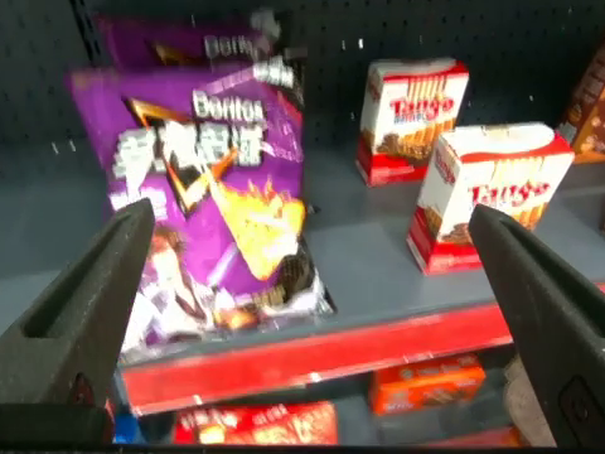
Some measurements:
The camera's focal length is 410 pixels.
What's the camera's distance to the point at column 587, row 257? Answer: Around 444 mm
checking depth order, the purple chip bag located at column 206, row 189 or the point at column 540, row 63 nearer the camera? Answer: The purple chip bag located at column 206, row 189
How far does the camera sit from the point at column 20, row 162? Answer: Around 502 mm
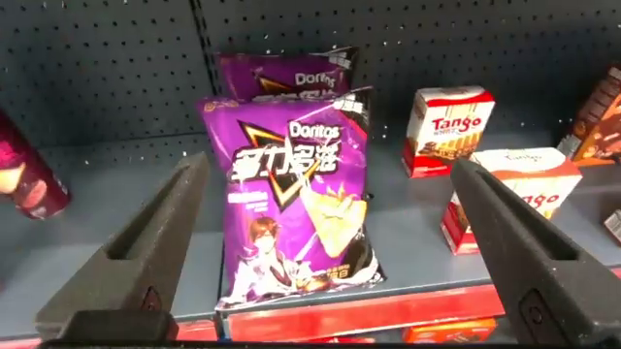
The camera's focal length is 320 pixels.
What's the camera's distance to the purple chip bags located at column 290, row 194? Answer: Around 334 mm
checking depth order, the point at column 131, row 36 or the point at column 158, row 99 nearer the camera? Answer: The point at column 131, row 36
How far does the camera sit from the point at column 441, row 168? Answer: Around 512 mm
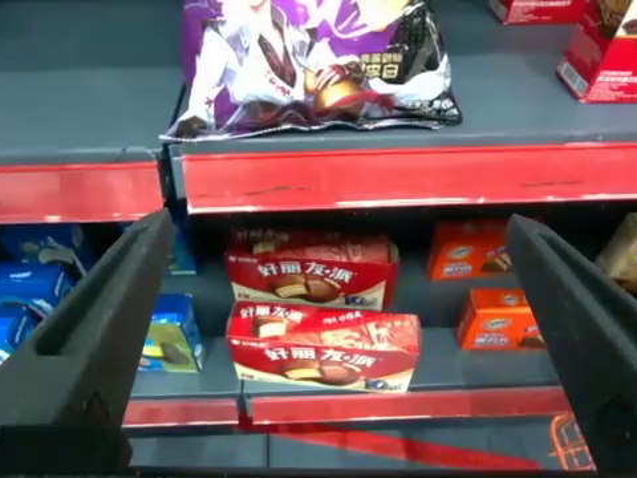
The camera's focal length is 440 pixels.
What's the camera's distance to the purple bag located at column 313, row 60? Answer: Around 258 mm
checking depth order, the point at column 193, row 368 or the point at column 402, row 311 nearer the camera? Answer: The point at column 193, row 368
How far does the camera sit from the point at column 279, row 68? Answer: Around 258 mm
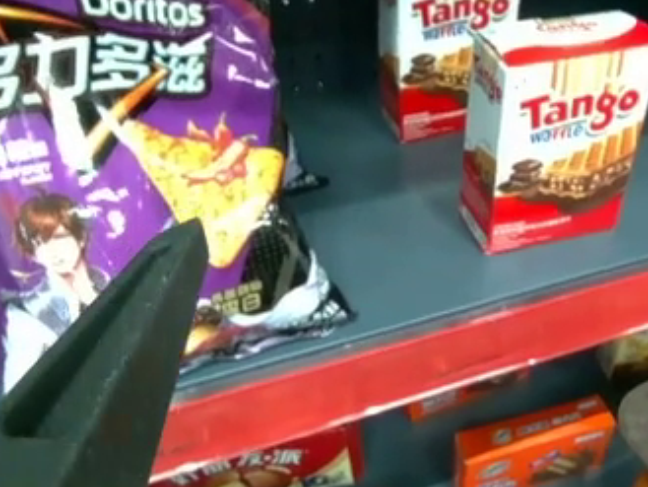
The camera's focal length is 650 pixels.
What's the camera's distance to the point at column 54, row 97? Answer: Around 327 mm
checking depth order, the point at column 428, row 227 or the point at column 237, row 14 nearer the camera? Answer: The point at column 237, row 14
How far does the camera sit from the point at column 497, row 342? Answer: Around 391 mm
